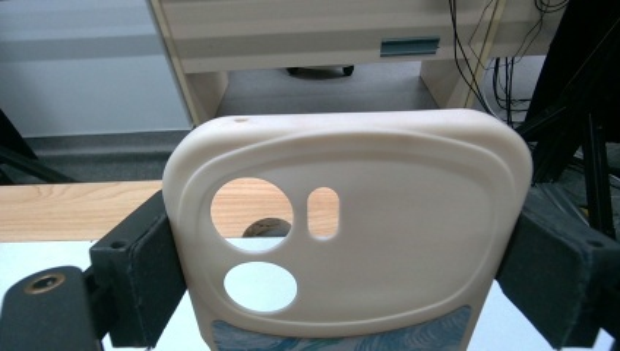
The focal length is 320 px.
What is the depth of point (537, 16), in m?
1.106
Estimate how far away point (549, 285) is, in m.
0.070
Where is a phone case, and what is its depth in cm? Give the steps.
Pixel: (351, 220)
Opposite edges: (173, 230), (512, 230)
Size in pixels = 512 - 173 = 339 px
Real size: about 8.2 cm
Distance = focal length * real size / size in pixels = 320 * 8.2 / 339 = 7.7 cm
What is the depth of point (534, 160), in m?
1.129
